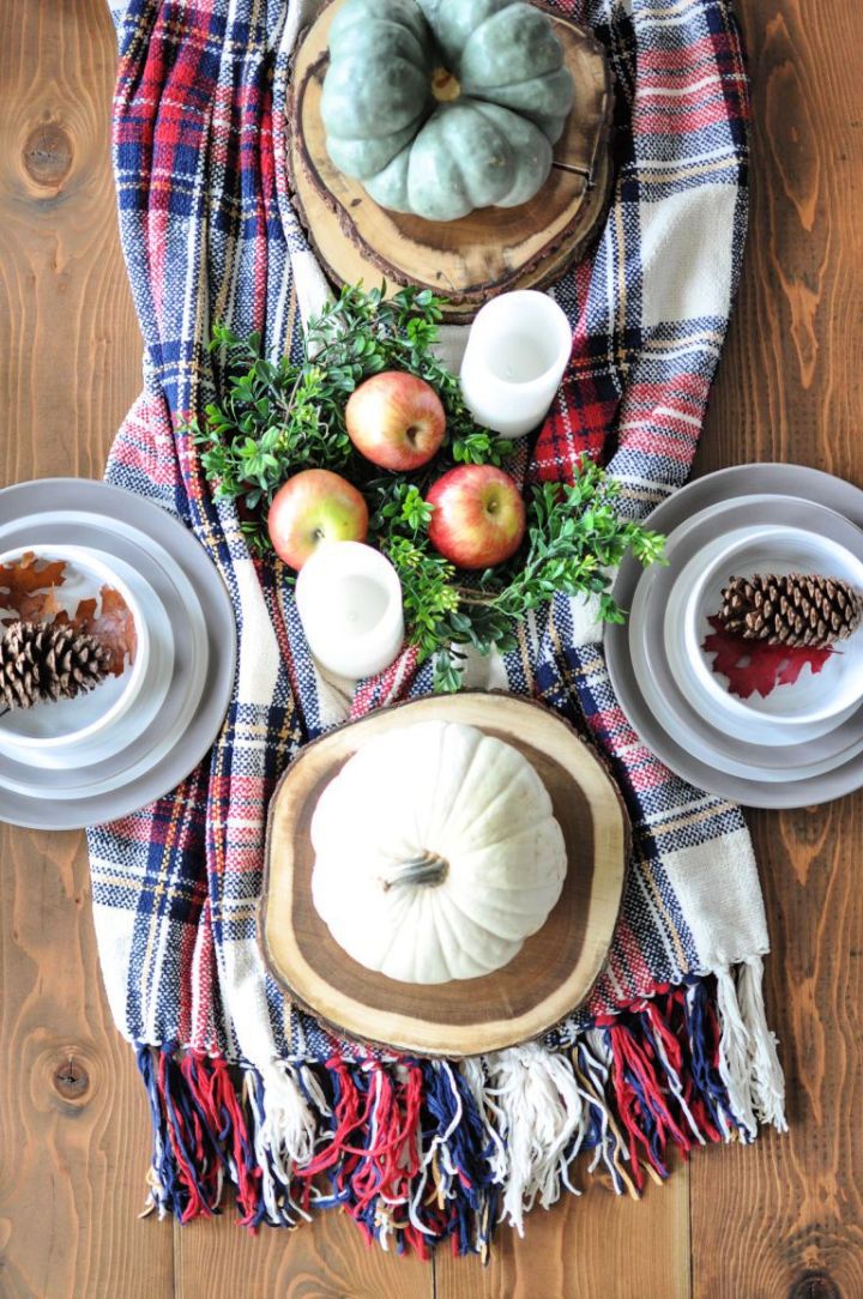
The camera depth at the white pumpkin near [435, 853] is 1.22 m.
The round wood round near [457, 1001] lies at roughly 1.29 m from the camera.
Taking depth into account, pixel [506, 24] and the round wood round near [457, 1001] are 0.72 m apart.
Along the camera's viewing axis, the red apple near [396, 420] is 1.28 m out.
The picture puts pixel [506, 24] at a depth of 1.27 m.
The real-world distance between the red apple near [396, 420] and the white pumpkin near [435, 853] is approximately 0.32 m.
